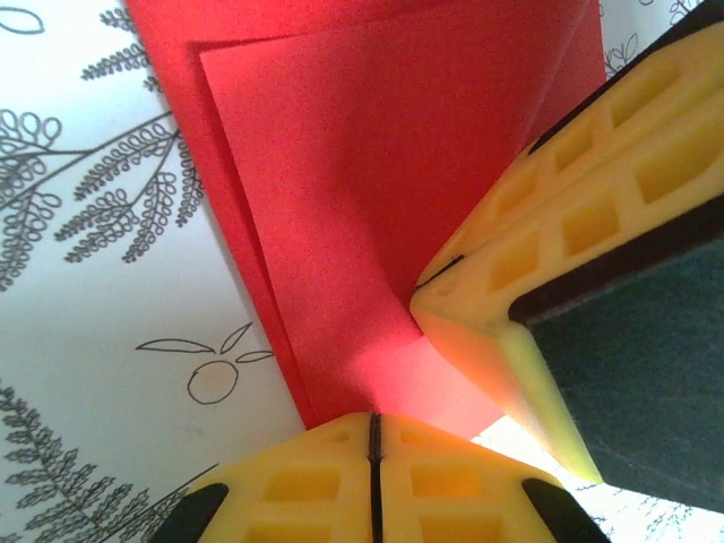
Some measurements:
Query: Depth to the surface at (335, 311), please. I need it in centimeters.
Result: Close to 8.4 cm.
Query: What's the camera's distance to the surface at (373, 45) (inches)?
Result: Approximately 3.0 in.
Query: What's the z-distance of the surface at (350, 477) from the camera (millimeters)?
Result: It's 65 mm away.
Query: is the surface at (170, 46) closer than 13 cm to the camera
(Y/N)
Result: Y
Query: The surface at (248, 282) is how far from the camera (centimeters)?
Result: I'd say 7.5 cm.
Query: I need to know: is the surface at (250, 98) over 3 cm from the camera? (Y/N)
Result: Y
